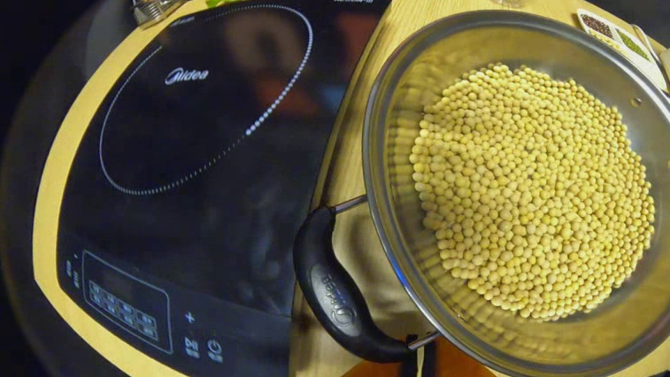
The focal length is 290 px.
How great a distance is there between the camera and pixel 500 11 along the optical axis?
121mm

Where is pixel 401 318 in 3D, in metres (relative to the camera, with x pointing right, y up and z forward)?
(0.033, -0.081, 0.138)

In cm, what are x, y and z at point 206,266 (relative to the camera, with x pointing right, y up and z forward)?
(-6.5, -3.9, 12.4)

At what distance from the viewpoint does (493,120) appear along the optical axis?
0.505ft

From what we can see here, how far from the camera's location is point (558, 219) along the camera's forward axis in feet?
0.422

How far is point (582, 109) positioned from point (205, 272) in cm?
26.8

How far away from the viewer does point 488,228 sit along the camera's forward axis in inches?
5.35

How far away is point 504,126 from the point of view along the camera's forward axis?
15.3 cm

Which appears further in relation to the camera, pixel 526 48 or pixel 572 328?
pixel 526 48

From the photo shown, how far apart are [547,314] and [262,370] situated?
15.8cm

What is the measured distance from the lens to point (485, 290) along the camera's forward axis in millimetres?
125

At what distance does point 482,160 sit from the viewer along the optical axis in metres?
0.148

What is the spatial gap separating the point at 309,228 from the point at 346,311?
3.8 centimetres

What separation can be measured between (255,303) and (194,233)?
5.0 cm

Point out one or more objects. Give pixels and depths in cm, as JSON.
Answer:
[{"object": "induction cooktop", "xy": [209, 172], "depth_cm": 13.9}]

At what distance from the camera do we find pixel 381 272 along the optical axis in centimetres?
14.7
